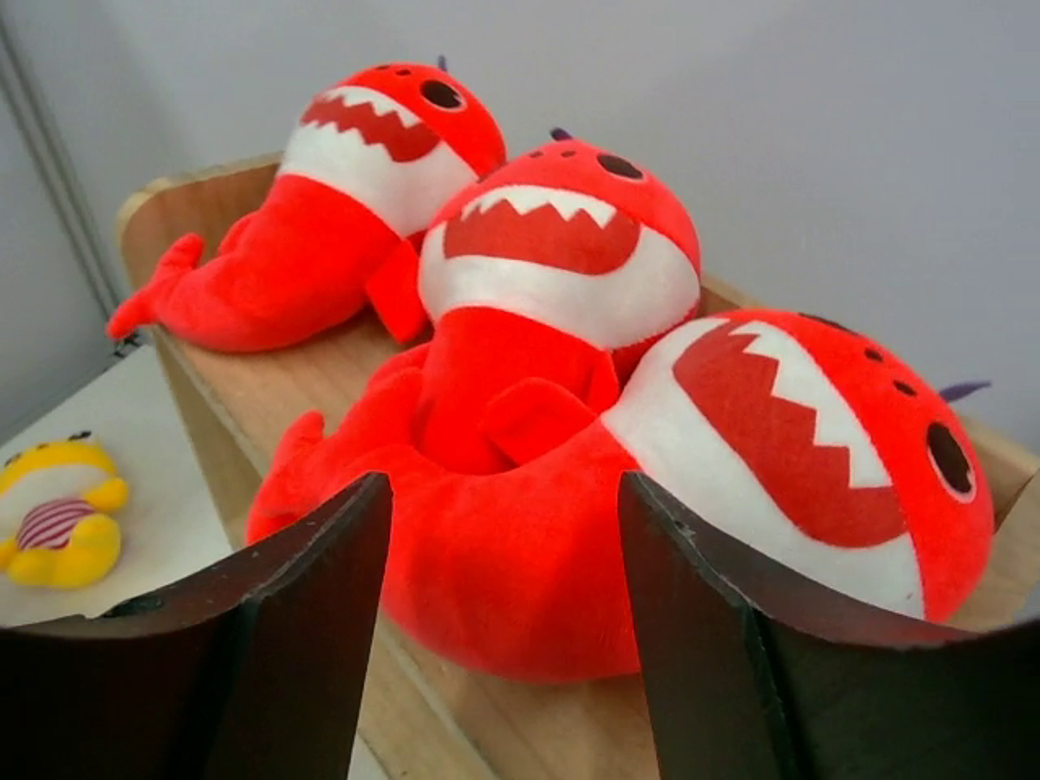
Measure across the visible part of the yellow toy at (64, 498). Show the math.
Real size ≈ 16.1 cm
Edge pixels: (64, 441), (64, 587)
Apparent size = 587 - 441 = 146 px
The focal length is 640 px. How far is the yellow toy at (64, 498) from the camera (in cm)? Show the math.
Depth = focal length * real size / apparent size = 640 * 16.1 / 146 = 70.6 cm
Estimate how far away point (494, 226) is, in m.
0.24
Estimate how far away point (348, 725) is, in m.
0.11
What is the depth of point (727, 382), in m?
0.18
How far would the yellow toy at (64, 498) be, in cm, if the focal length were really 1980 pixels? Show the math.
Depth = focal length * real size / apparent size = 1980 * 16.1 / 146 = 218.3 cm
